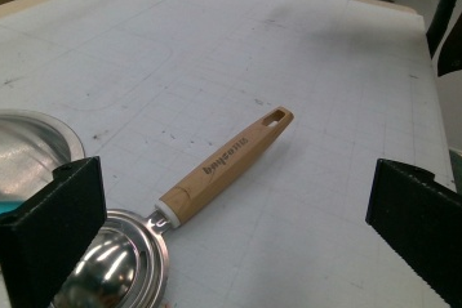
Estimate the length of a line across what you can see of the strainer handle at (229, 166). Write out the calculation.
True span ≈ 2.2 cm
Edges: (217, 151), (237, 176)
Span in the image = √((237 − 217)² + (176 − 151)²) = 32 px
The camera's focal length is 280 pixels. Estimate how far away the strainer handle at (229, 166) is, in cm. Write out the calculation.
Distance = focal length × true span ÷ span in the image = 280 × 2.2 ÷ 32 = 19.2 cm
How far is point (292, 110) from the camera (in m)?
0.261
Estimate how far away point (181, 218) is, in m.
0.165
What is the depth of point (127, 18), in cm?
37.5
